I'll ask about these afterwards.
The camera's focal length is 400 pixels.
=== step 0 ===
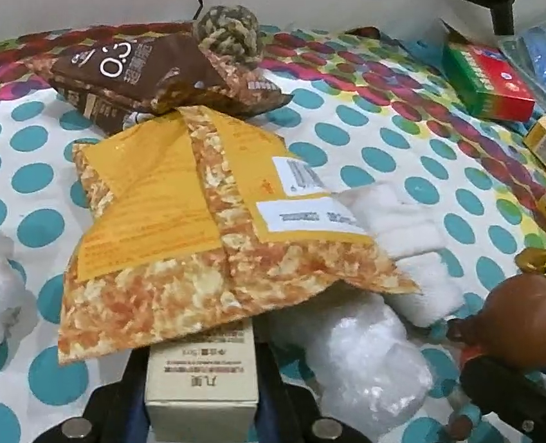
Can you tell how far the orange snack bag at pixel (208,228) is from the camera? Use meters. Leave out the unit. 0.109
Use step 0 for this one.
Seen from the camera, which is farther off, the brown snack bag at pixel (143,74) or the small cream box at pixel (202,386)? brown snack bag
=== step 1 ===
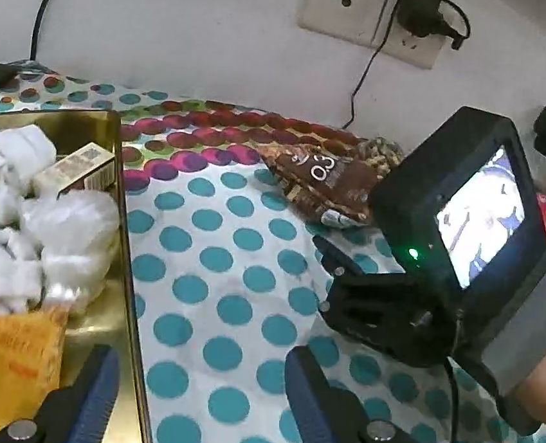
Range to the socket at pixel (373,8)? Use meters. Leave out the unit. 0.380
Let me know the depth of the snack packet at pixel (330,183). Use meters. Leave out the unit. 0.319
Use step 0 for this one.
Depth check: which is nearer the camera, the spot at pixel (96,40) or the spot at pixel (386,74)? spot at pixel (96,40)
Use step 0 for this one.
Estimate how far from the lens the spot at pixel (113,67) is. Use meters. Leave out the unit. 0.192
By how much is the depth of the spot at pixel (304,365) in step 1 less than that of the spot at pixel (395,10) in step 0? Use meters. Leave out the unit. 0.295
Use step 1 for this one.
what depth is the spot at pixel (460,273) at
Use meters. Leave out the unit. 0.156
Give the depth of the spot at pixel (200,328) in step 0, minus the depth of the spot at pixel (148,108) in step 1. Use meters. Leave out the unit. -0.314
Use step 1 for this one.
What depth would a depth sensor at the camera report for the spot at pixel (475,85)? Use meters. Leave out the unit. 0.443
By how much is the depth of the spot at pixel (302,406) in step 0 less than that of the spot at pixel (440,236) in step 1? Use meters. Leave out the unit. 0.064
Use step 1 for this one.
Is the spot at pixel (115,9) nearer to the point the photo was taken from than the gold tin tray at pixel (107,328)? No.
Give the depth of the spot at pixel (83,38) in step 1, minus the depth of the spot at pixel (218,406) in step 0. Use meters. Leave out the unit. 0.300
